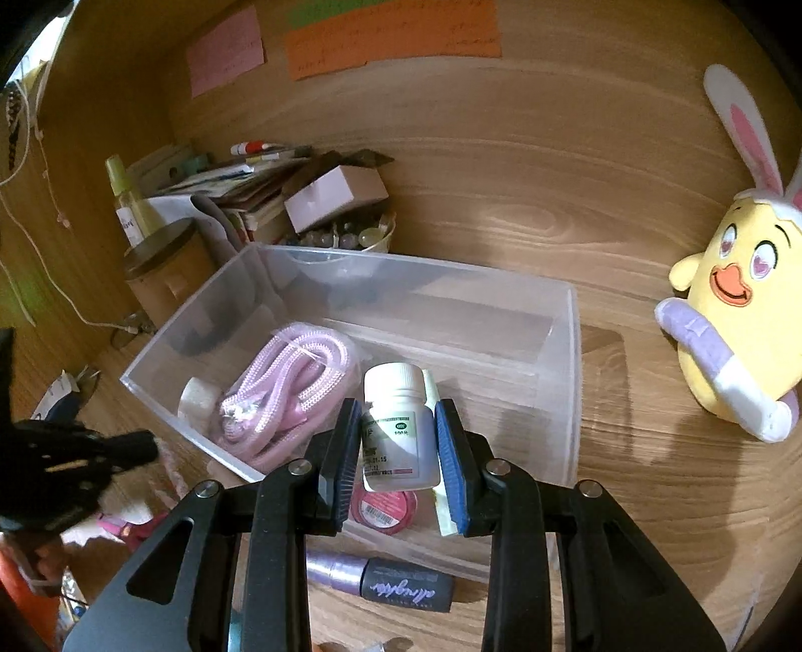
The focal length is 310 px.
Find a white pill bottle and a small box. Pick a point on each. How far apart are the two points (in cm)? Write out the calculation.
White pill bottle: pixel (395, 437), depth ≈ 10.1 cm
Small box: pixel (335, 195), depth ≈ 23.8 cm
Gap across the image ≈ 15.8 cm
Depth gap = 23.8 - 10.1 = 13.7 cm
Total distance = sqrt(gap across the image^2 + depth gap^2) = sqrt(15.8^2 + 13.7^2) = 20.9 cm
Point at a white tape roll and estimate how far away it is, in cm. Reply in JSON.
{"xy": [197, 400], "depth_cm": 17.2}
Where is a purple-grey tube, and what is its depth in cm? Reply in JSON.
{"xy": [380, 577], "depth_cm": 11.1}
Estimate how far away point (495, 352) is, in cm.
22.2
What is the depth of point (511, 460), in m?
0.167
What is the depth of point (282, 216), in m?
0.269
